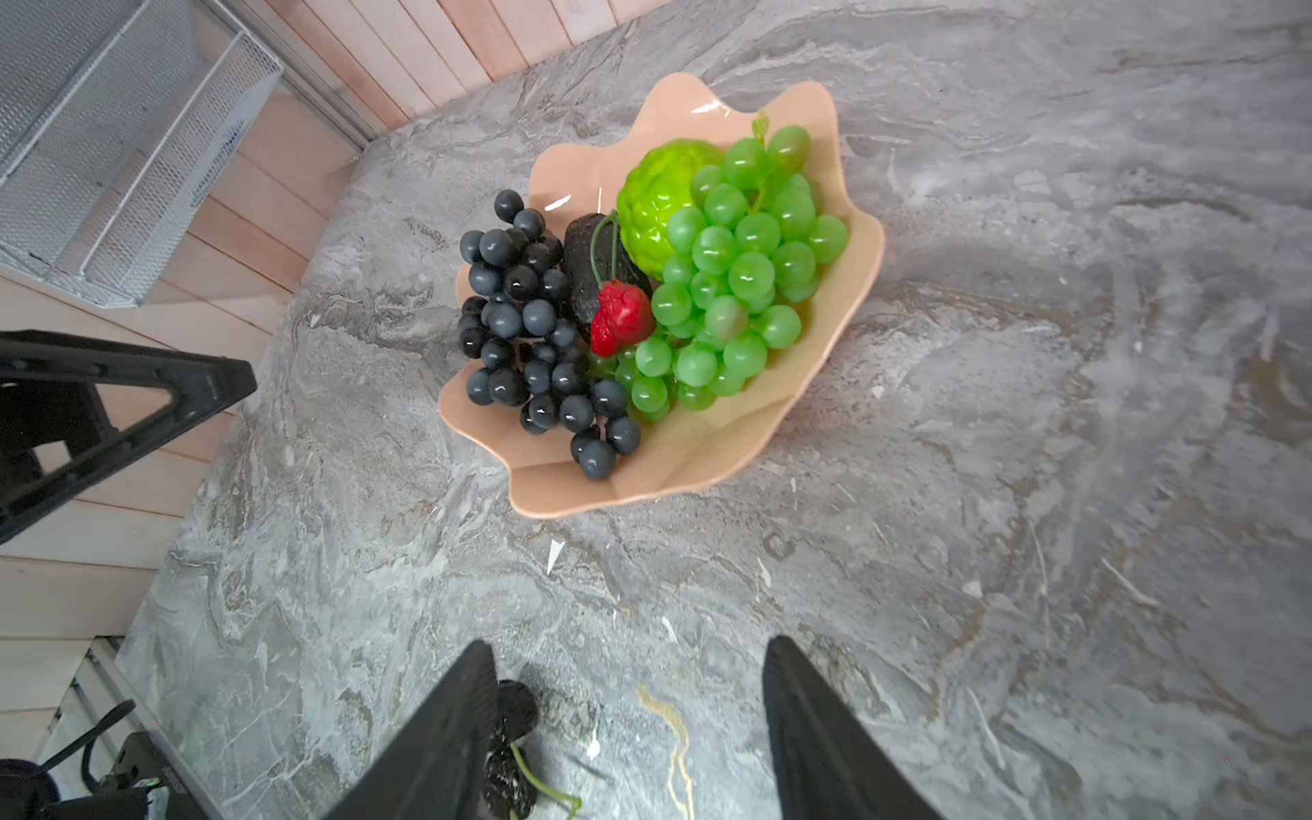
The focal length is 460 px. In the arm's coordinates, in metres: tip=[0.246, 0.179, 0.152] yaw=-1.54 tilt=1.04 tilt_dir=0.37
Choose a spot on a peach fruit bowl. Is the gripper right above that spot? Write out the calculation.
Peach fruit bowl: pixel (682, 455)
Going straight down, the gripper lands at: (775, 657)
Error right in the image ≈ -0.022 m
Error up in the image ≈ 0.081 m
Image right, in the arm's axes = (cos(yaw), sin(yaw)) = (cos(-1.54), sin(-1.54)) = (0.031, -1.000)
Image up, in the arm's axes = (-sin(yaw), cos(yaw)) = (1.000, 0.031)
Move = error right × image right + error up × image up = -0.022 × (0.031, -1.000) + 0.081 × (1.000, 0.031) = (0.080, 0.025) m
Target = tip + move = (0.246, 0.179) + (0.080, 0.025) = (0.326, 0.204) m
Length of the move = √(0.080² + 0.025²) = 0.084 m
Lined up (within 0.02 m)? 0.084 ≥ 0.02, so no
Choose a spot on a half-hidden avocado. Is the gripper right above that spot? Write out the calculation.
Half-hidden avocado: pixel (582, 262)
Going straight down, the gripper lands at: (775, 657)
Error right in the image ≈ -0.067 m
Error up in the image ≈ 0.196 m
Image right, in the arm's axes = (cos(yaw), sin(yaw)) = (cos(-1.54), sin(-1.54)) = (0.031, -1.000)
Image up, in the arm's axes = (-sin(yaw), cos(yaw)) = (1.000, 0.031)
Move = error right × image right + error up × image up = -0.067 × (0.031, -1.000) + 0.196 × (1.000, 0.031) = (0.194, 0.073) m
Target = tip + move = (0.246, 0.179) + (0.194, 0.073) = (0.440, 0.252) m
Length of the move = √(0.194² + 0.073²) = 0.207 m
Lined up (within 0.02 m)? 0.207 ≥ 0.02, so no
